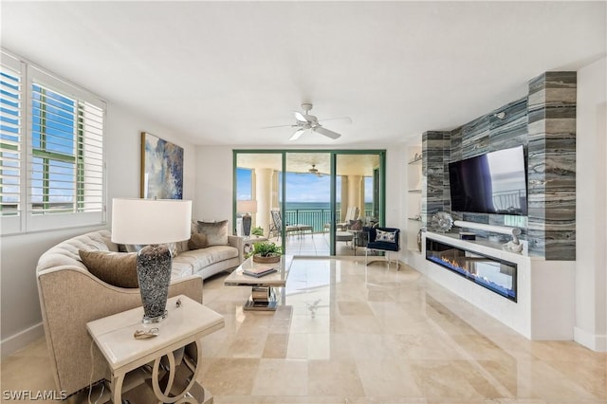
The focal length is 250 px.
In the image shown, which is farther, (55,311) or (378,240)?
(378,240)

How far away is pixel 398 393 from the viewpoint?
165cm

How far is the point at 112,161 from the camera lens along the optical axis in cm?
319

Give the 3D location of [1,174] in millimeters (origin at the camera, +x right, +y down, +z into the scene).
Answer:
(-2437, -226, 2008)

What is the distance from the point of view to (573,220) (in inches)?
89.5

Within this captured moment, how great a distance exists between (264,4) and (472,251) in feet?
11.0

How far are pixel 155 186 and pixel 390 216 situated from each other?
4606mm

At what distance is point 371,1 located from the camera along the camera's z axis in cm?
148

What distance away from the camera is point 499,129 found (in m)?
3.26

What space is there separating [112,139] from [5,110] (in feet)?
3.89

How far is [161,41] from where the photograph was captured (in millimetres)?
1861

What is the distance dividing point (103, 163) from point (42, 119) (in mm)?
765

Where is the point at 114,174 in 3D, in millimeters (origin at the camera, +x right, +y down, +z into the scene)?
(-2444, -349, 3215)

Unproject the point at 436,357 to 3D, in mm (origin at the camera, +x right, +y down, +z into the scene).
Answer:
(1087, 1264, 2029)

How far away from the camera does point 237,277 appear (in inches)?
112

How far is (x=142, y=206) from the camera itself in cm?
137

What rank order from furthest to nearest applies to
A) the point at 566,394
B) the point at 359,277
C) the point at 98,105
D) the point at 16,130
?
the point at 359,277 > the point at 98,105 > the point at 16,130 > the point at 566,394

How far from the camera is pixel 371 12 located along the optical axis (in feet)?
5.14

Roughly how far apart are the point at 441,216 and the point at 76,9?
4.64m

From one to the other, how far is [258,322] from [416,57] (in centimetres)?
287

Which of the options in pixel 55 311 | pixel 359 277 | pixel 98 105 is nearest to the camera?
pixel 55 311

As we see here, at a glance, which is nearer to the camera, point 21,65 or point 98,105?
point 21,65

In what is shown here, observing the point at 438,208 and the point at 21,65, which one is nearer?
the point at 21,65
